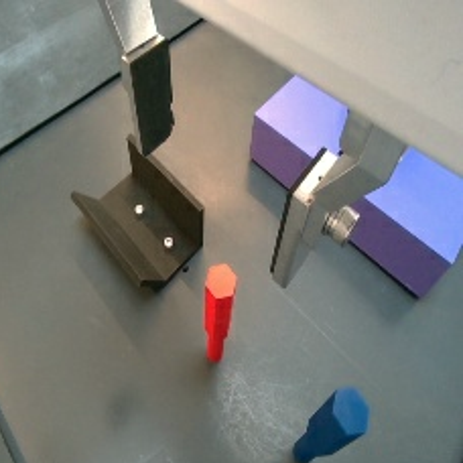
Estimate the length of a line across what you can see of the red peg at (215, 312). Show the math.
Real span ~ 2.1 cm
Endpoints: (204, 311), (230, 314)
Apparent span = sqrt((230 - 204)**2 + (314 - 311)**2) = 26 px
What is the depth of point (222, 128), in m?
0.45
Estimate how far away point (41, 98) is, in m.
0.44
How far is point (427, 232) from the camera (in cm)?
30.0
